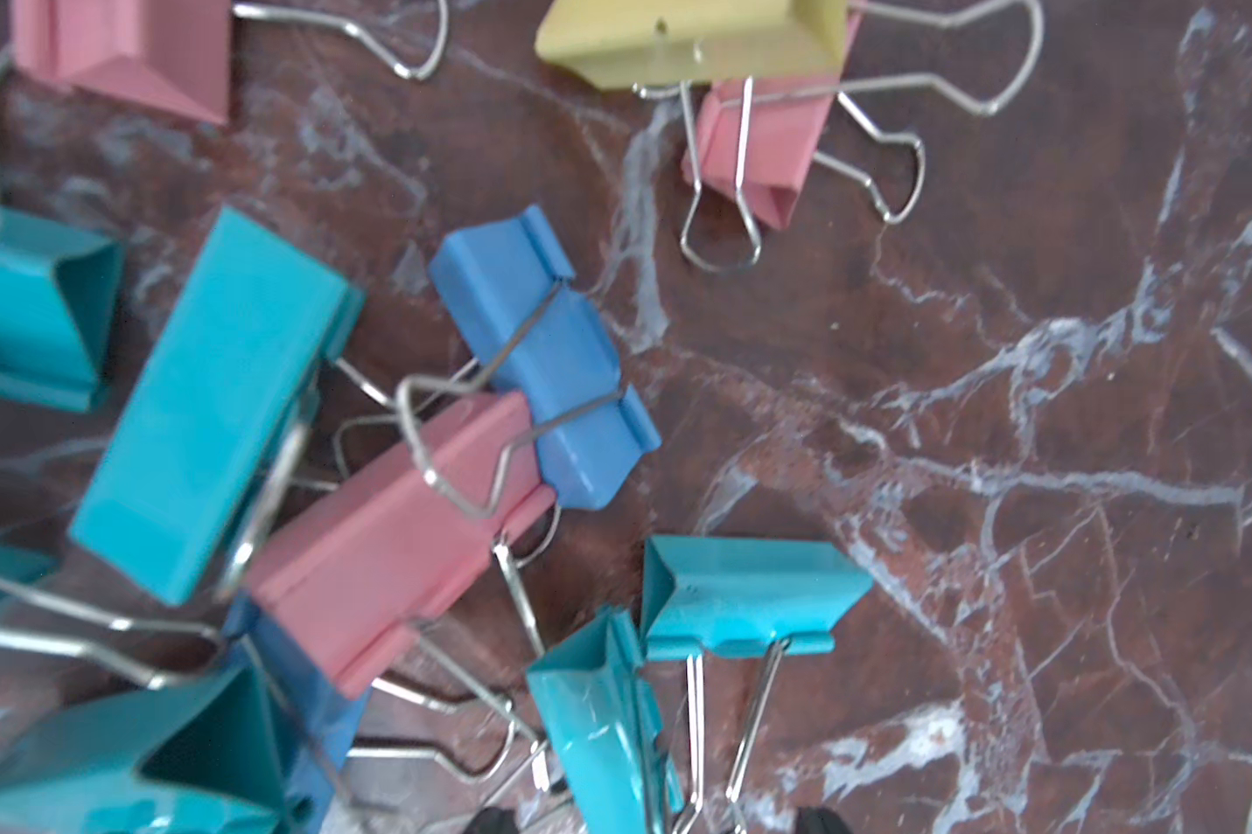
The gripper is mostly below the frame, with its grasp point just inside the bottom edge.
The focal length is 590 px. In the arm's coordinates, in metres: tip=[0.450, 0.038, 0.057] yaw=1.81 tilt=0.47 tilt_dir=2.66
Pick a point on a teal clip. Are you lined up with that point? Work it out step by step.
Teal clip: pixel (605, 748)
Going straight down, the gripper lands at: (621, 756)
Offset right in the image ≈ -0.003 m
Offset up in the image ≈ 0.001 m
Image right, in the arm's axes = (cos(yaw), sin(yaw)) = (cos(1.81), sin(1.81)) = (-0.237, 0.972)
Image up, in the arm's axes = (-sin(yaw), cos(yaw)) = (-0.972, -0.237)
Move = offset right × image right + offset up × image up = -0.003 × (-0.237, 0.972) + 0.001 × (-0.972, -0.237) = (0.000, -0.003) m
Target = tip + move = (0.450, 0.038) + (0.000, -0.003) = (0.450, 0.035) m
Distance to move = √(0.000² + (-0.003)²) = 0.003 m
Lined up (within 0.02 m)? 0.003 < 0.02, so yes
